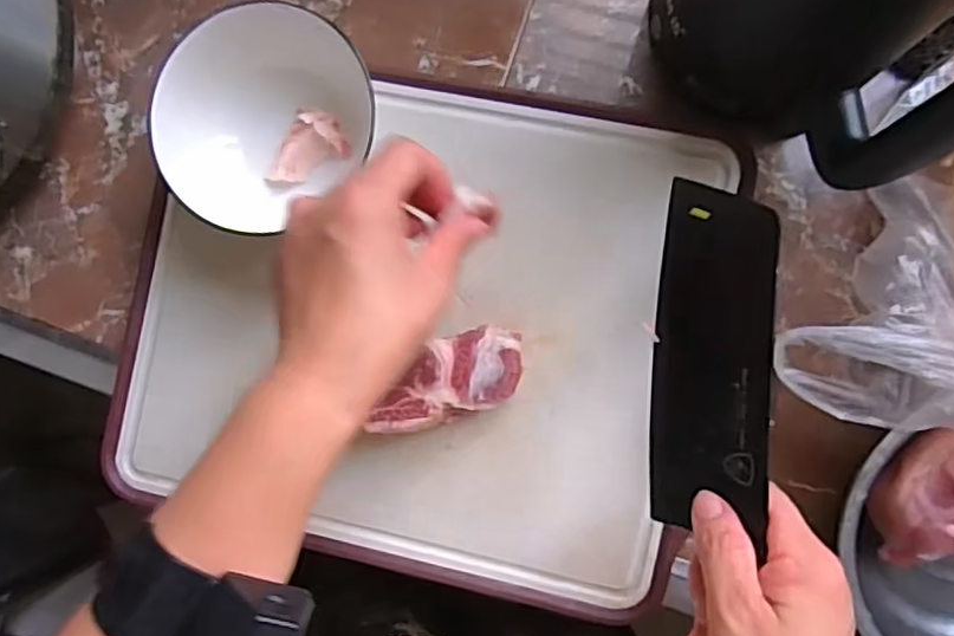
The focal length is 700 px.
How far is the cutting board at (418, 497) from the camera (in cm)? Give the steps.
Endpoints: (107, 424), (666, 538)
Real size ≈ 35.2 cm
Size in the image = sqrt((666 - 107)^2 + (538 - 424)^2) = 571 px
Distance from the camera = focal length * real size / size in the image = 700 * 35.2 / 571 = 43.2 cm
